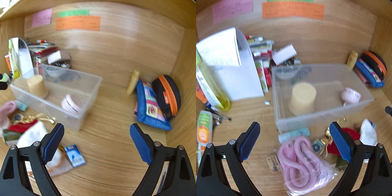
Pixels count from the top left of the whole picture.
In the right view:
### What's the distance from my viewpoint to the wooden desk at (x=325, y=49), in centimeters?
Estimated at 33.8 centimeters.

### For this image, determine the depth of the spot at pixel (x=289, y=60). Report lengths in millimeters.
288 millimeters from the camera.

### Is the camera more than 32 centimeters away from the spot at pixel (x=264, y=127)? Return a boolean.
False

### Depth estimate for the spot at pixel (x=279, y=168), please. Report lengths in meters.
Close to 0.149 meters.

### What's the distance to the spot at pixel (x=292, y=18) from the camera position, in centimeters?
21.9 centimeters.

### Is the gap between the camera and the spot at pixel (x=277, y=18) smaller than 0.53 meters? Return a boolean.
True

